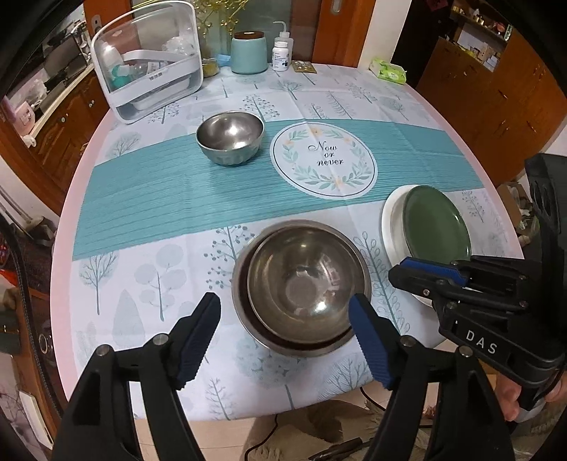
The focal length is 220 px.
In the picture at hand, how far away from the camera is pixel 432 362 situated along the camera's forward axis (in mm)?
65

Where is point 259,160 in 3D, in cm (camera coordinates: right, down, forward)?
(-3.8, -13.5, 35.2)

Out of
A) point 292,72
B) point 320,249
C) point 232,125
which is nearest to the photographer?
point 320,249

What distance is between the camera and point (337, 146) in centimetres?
38.4

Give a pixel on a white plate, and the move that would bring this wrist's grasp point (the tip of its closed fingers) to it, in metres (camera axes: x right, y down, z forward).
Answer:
[392,227], offset (0.166, -0.055, 0.169)

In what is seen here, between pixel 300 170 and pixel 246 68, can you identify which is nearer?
pixel 300 170

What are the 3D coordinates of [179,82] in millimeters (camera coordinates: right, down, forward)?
(-255, -394, 391)

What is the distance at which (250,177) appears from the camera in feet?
1.10

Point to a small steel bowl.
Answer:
(229, 137)

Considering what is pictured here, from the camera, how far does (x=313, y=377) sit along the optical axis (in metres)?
0.22

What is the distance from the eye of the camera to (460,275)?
12.0 cm

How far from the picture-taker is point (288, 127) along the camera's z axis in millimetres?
396

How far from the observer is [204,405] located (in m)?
0.20

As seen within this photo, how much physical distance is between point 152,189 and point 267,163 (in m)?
0.20

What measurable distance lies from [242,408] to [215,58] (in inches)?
33.89

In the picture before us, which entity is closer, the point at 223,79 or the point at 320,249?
the point at 320,249

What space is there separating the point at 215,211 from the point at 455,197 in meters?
0.49

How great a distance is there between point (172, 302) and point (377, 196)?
1.160 ft

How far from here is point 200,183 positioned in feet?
1.06
